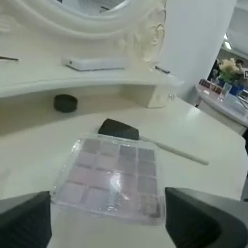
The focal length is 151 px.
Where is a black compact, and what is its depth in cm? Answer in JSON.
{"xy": [117, 128], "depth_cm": 26.2}
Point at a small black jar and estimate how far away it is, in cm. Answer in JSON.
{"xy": [65, 103], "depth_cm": 29.5}
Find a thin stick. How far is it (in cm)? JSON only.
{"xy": [181, 153], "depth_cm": 27.6}
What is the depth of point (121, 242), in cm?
12.6
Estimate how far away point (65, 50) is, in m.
0.280
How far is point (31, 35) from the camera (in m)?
0.226
